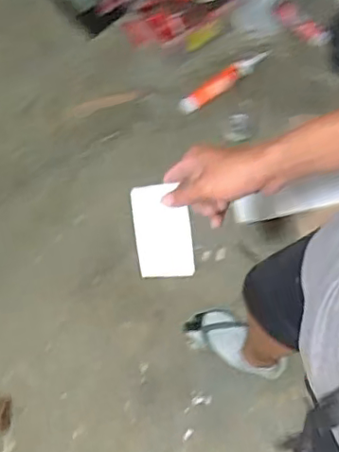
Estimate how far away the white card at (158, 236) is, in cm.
63.6
